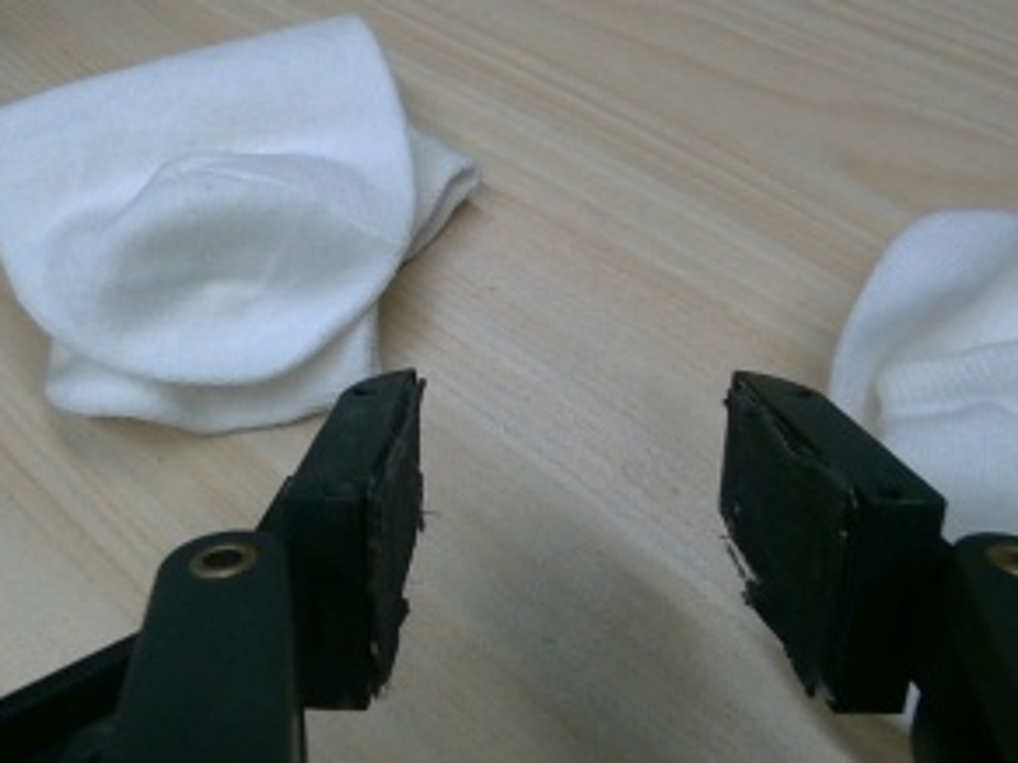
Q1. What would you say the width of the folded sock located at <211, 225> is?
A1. That'd be about 9.2cm.

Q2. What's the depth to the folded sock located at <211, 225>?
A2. Roughly 13.4cm from the viewpoint.

